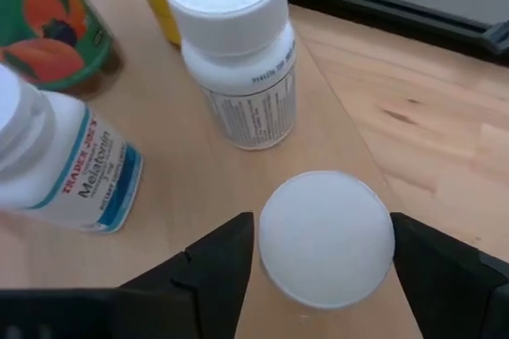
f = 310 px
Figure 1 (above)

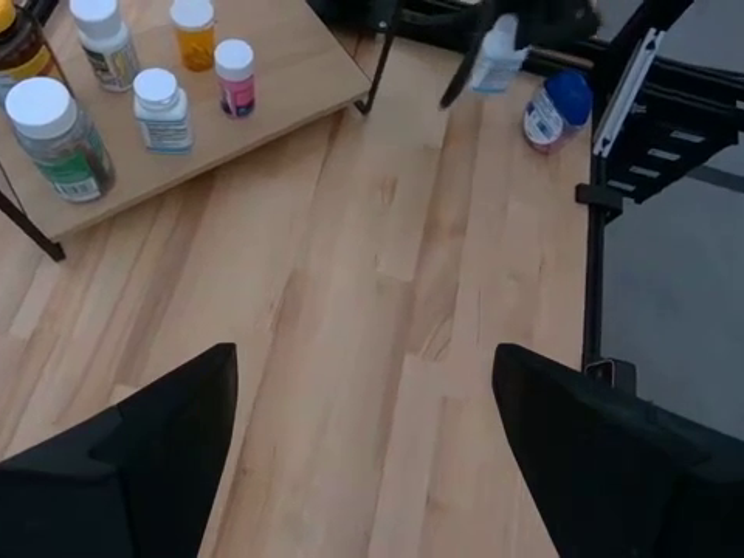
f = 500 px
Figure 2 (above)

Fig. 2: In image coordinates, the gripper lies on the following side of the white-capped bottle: right.
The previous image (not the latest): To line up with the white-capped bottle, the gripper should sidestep left.
